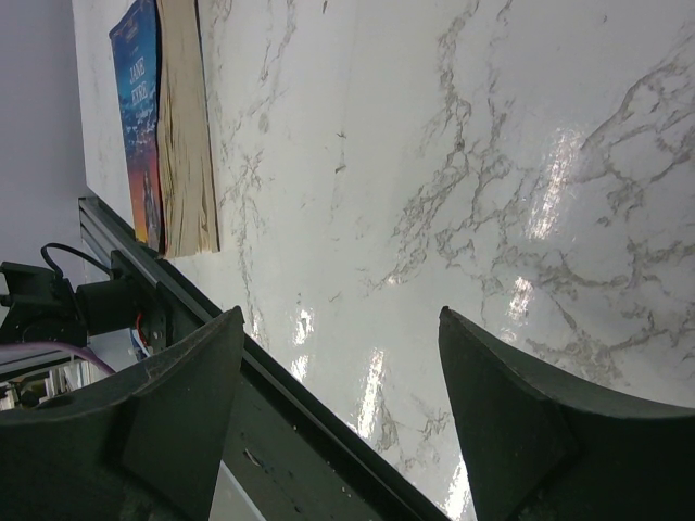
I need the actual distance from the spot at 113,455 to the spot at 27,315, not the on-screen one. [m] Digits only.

0.45

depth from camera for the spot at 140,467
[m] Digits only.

0.07

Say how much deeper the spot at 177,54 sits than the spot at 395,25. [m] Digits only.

0.13

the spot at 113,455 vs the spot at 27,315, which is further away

spot at 27,315

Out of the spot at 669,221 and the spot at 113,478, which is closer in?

spot at 113,478

